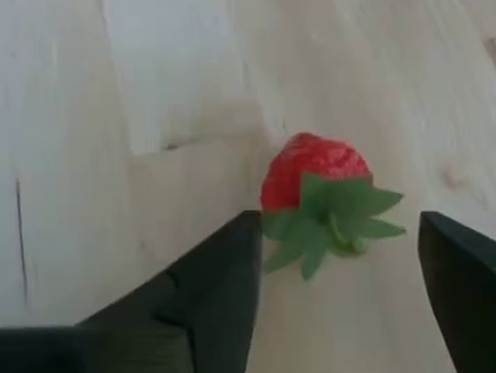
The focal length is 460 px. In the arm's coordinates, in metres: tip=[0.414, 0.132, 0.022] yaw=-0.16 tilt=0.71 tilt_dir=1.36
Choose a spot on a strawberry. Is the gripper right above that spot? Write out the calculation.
Strawberry: pixel (314, 177)
Going straight down, the gripper lands at: (346, 242)
Error right in the image ≈ -0.010 m
Error up in the image ≈ 0.016 m
Image right, in the arm's axes = (cos(yaw), sin(yaw)) = (cos(-0.16), sin(-0.16)) = (0.987, -0.159)
Image up, in the arm's axes = (-sin(yaw), cos(yaw)) = (0.159, 0.987)
Move = error right · image right + error up · image up = -0.010 · (0.987, -0.159) + 0.016 · (0.159, 0.987) = (-0.007, 0.017) m
Goal = tip + move = (0.414, 0.132) + (-0.007, 0.017) = (0.407, 0.149) m
Distance to move = √((-0.007)² + 0.017²) = 0.018 m
Lined up (within 0.02 m)? 0.018 < 0.02, so yes
